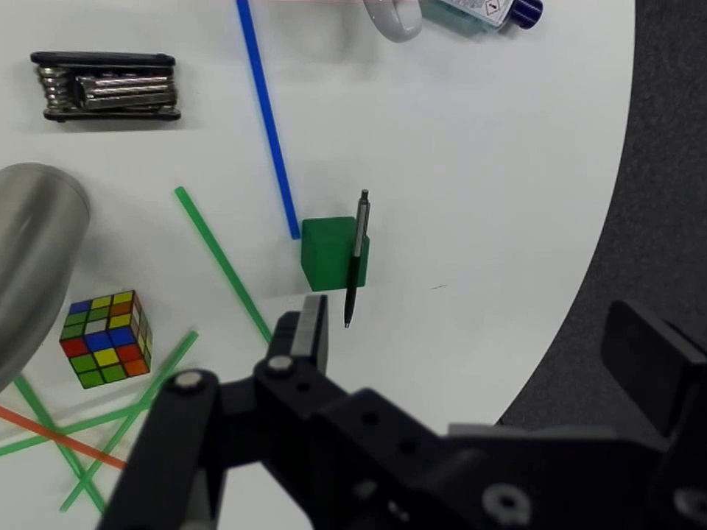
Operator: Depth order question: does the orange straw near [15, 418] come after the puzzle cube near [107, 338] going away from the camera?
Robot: yes
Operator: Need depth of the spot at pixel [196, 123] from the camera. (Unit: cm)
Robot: 39.4 centimetres
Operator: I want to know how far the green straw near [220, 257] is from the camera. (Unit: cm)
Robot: 45.3 centimetres
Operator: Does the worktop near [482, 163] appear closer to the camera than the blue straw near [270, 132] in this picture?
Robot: no
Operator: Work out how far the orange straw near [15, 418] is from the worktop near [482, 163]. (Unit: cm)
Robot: 50.1 centimetres
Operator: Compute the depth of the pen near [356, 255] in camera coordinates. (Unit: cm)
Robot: 42.9 centimetres
